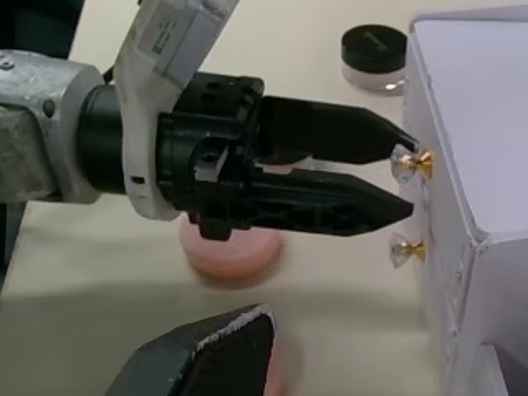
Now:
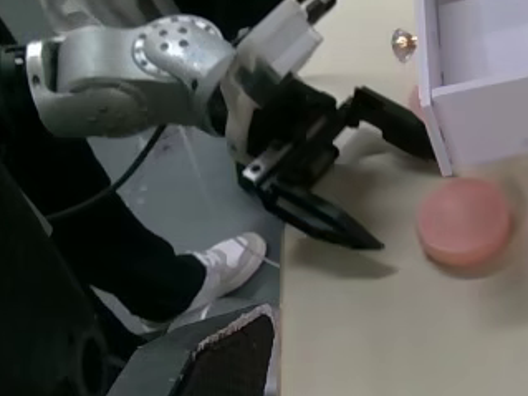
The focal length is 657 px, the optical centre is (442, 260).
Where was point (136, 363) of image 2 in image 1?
on the gripper
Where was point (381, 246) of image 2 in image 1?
out of view
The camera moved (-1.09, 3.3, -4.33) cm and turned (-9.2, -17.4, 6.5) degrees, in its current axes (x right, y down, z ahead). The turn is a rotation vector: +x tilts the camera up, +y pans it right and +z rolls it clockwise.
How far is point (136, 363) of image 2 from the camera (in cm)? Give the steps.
Same point in image 1: it moves with the camera, so can't triangulate
Depth by eye ~ 7.4 cm
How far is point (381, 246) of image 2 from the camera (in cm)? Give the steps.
Same point in image 1: out of view, so can't triangulate
Depth by eye ~ 38.3 cm
